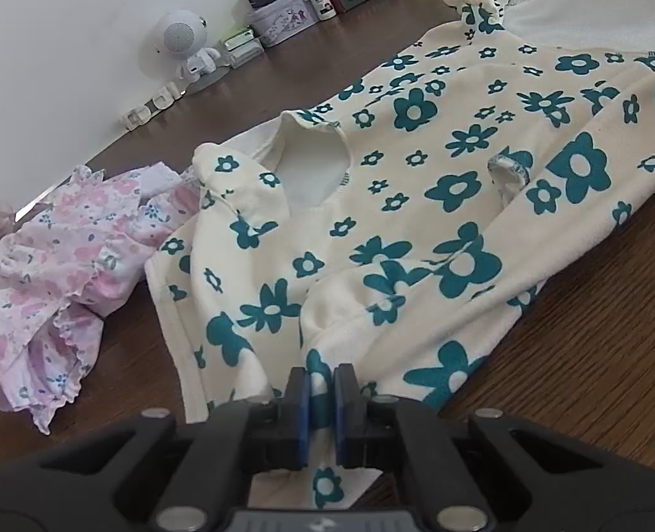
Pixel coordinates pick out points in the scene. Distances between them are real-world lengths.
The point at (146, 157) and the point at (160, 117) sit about 18cm from each other.
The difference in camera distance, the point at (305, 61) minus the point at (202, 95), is -12cm.
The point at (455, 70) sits 32cm from the camera.
